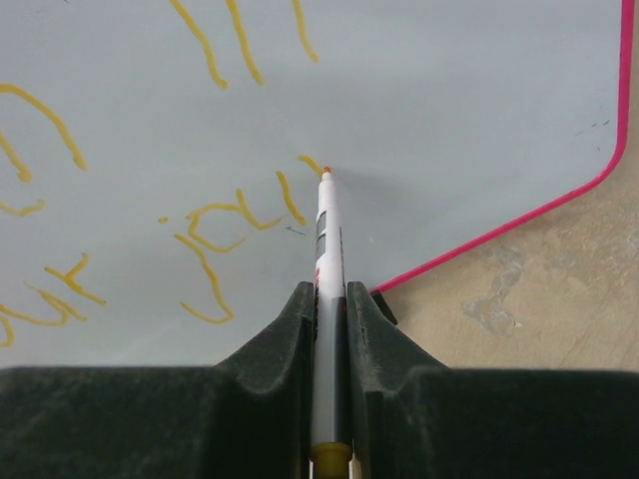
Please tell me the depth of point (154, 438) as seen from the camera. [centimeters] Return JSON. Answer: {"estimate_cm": 3.2}
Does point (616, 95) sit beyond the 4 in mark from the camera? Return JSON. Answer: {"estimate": true}
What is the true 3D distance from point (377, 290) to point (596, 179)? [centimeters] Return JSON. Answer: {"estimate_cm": 14.5}
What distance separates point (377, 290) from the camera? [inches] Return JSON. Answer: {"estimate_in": 10.4}
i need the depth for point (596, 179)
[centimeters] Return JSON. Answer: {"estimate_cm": 24.9}
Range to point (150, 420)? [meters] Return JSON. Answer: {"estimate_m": 0.032}
